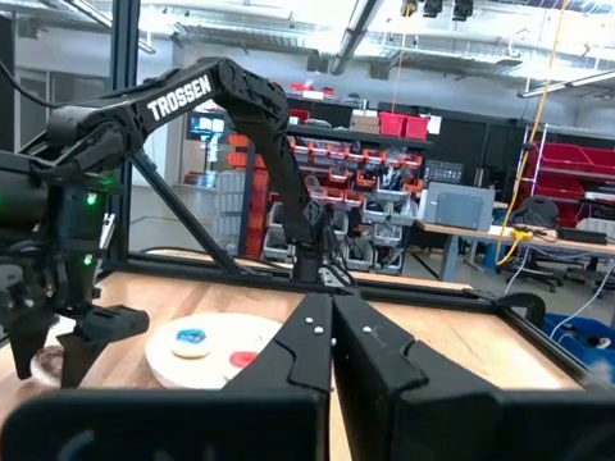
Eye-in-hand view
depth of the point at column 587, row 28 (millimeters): 4360
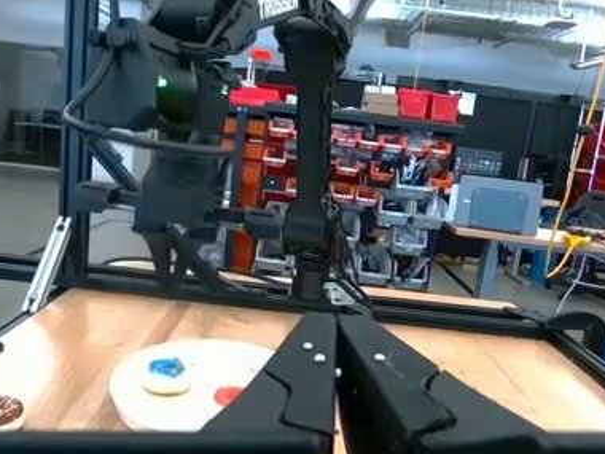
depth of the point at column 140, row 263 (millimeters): 879
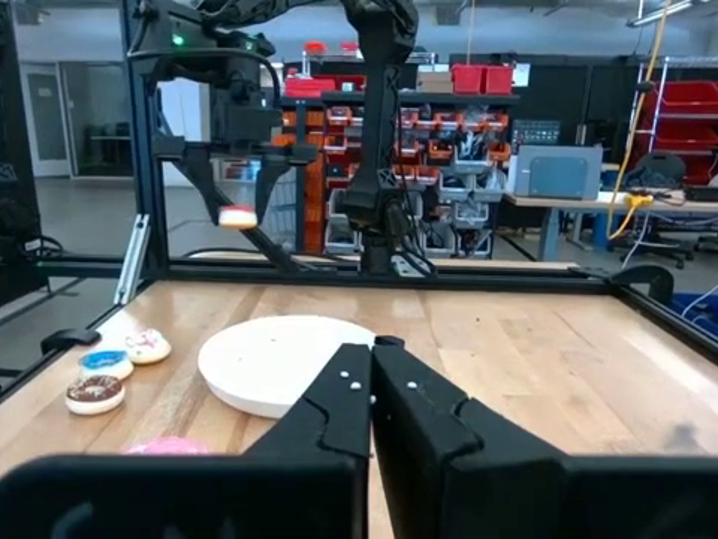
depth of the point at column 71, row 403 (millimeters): 400
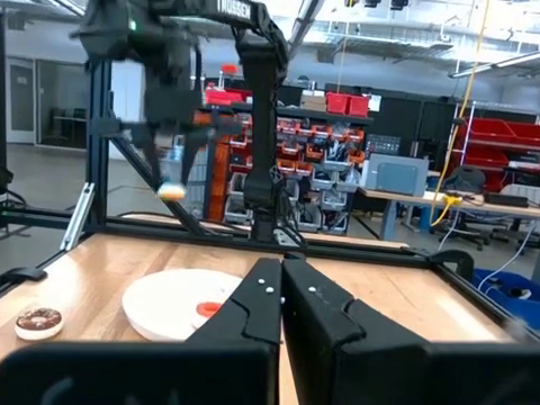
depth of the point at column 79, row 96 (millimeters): 4533
